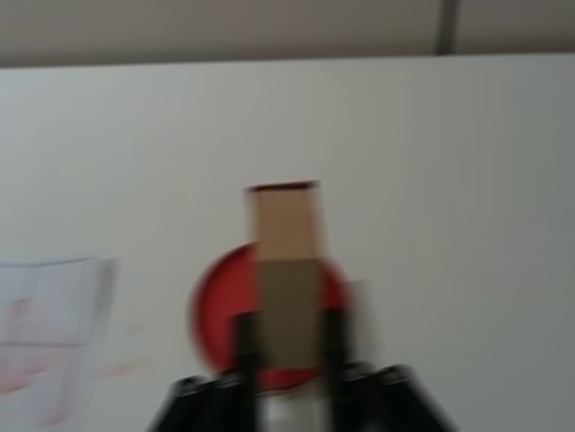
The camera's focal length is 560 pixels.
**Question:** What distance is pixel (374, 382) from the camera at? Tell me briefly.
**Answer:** Close to 151 mm.

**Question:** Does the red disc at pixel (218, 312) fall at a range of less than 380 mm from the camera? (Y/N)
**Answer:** Y.

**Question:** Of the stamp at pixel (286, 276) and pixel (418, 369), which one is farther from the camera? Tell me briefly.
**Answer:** Pixel (418, 369), by depth.

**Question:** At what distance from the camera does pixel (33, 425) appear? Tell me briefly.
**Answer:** Around 249 mm.

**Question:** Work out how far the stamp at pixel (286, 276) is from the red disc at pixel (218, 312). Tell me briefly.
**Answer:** approx 92 mm

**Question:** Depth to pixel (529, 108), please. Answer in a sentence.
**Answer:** It's about 304 mm away.

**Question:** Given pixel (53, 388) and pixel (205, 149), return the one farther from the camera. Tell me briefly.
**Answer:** Farther: pixel (205, 149)

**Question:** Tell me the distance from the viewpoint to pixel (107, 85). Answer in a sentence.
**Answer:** That's 346 mm.

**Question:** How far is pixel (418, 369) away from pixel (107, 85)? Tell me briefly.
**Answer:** Roughly 246 mm.

